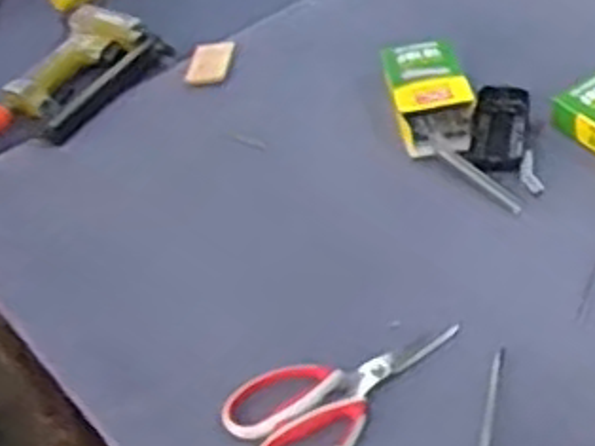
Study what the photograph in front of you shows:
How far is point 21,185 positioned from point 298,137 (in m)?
0.32

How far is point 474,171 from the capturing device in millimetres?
1011

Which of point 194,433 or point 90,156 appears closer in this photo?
point 194,433

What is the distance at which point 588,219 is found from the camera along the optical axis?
94.5 centimetres

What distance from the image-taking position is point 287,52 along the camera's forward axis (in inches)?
46.61

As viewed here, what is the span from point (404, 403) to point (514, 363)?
0.09 m

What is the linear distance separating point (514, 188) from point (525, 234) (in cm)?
6.4

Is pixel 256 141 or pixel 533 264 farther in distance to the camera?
pixel 256 141

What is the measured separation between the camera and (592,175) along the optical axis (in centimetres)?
99.0

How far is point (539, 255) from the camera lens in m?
0.92

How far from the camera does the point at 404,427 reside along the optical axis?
799 mm

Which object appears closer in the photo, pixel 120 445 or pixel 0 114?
pixel 120 445

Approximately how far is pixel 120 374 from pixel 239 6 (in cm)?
72.1

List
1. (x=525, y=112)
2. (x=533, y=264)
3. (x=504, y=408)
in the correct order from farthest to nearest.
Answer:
(x=525, y=112) > (x=533, y=264) > (x=504, y=408)

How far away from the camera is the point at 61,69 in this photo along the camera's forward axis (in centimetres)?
122.4

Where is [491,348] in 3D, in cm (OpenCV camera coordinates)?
(15.6, 10.1, 84.7)

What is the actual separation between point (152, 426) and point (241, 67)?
47.6 centimetres

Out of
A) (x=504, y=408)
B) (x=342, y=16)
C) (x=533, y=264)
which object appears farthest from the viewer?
(x=342, y=16)

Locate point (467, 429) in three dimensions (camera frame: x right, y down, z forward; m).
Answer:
(0.126, 0.154, 0.787)

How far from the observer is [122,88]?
3.942ft

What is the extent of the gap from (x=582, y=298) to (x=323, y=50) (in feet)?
1.46

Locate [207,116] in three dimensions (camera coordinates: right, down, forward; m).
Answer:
(-0.100, -0.119, 1.194)

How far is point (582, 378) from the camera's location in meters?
0.80
